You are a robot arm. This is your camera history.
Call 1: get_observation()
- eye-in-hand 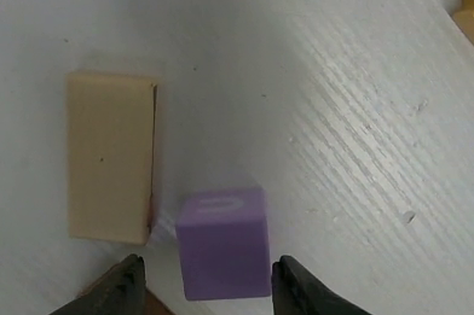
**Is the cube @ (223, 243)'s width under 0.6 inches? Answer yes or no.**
No

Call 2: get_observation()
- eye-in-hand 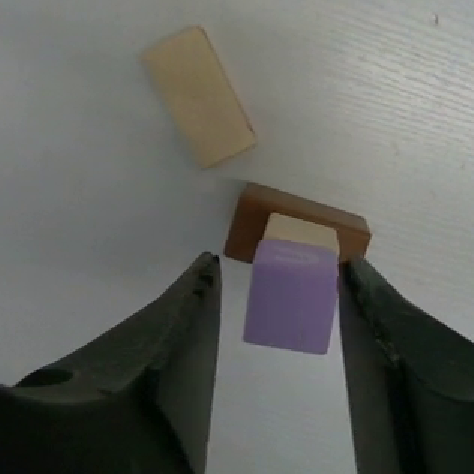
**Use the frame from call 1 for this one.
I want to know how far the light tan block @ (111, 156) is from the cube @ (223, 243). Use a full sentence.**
Going straight from the light tan block @ (111, 156) to the cube @ (223, 243) covers 1.9 inches.

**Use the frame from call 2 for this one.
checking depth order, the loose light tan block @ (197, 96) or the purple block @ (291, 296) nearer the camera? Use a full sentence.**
Comparing the loose light tan block @ (197, 96) with the purple block @ (291, 296), the nearer to the camera is the purple block.

